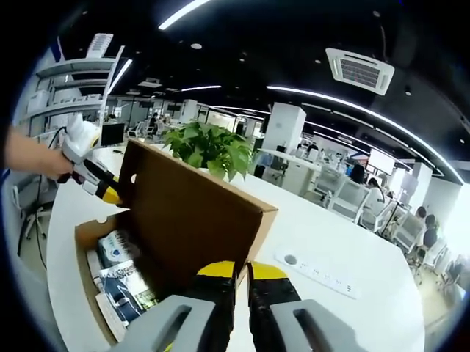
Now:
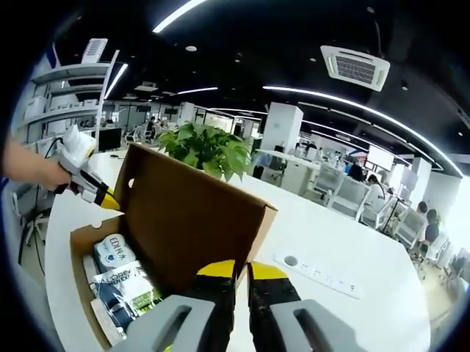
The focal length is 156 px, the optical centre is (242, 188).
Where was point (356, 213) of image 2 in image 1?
[355, 215]
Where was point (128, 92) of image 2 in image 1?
[131, 88]
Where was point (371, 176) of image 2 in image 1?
[372, 179]
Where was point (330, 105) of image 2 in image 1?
[333, 107]
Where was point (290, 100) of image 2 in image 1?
[293, 101]
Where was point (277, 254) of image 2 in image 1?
[278, 253]
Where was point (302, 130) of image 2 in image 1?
[305, 131]
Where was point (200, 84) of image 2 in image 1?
[203, 82]
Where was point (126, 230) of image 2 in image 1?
[131, 226]
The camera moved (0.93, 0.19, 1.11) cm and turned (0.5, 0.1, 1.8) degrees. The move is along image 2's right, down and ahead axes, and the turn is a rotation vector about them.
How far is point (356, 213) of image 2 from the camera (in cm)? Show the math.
Match in image 1: (355, 215)
Lens distortion: too large to triangulate
Depth ≈ 157.8 cm
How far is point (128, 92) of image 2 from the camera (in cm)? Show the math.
Match in image 1: (131, 88)
Lens distortion: too large to triangulate
Depth ≈ 407.2 cm
